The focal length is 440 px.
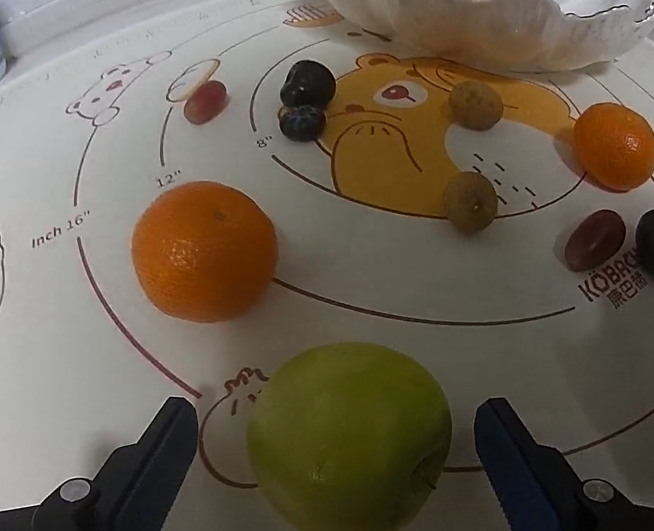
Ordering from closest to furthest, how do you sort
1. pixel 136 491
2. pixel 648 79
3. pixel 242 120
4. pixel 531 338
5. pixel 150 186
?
1. pixel 136 491
2. pixel 531 338
3. pixel 150 186
4. pixel 242 120
5. pixel 648 79

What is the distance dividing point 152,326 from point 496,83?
0.777ft

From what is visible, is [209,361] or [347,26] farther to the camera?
[347,26]

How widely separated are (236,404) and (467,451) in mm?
73

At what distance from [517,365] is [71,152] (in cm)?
25.3

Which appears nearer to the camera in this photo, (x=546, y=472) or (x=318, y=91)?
(x=546, y=472)

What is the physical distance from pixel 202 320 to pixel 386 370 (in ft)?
0.215

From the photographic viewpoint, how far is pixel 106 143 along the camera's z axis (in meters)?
0.222

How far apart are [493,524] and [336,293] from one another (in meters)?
0.093

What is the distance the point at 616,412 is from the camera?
0.392 ft

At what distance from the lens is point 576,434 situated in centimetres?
11.7

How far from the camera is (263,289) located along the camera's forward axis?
0.453ft

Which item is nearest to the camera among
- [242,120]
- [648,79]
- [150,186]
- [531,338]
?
[531,338]

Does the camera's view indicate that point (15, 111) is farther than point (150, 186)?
Yes

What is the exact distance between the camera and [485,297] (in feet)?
0.493

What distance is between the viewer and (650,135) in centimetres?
16.4

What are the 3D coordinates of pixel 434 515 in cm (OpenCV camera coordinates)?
(3.1, 7.1, 10.7)

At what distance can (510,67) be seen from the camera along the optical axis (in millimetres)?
237

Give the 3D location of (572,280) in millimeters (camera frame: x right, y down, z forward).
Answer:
(97, 5, 153)

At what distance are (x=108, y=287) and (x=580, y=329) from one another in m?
0.182

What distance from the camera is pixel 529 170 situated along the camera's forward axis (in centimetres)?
19.2

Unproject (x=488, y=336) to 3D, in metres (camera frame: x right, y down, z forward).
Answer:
(0.055, 0.024, 0.141)

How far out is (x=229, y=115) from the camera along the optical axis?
22.7 cm
